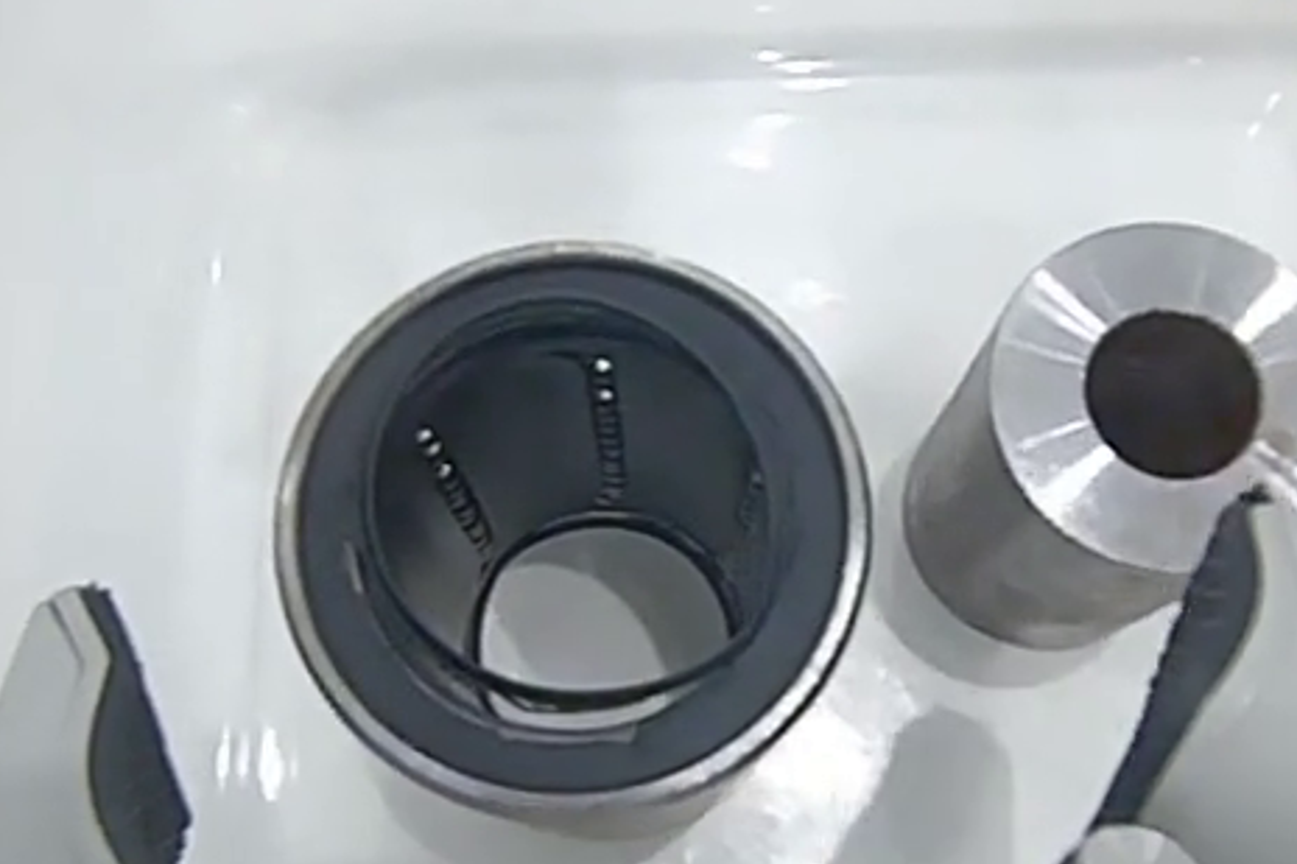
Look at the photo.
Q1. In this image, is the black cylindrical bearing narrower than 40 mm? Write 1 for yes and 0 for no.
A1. 0

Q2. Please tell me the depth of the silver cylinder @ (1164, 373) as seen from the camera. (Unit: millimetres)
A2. 138

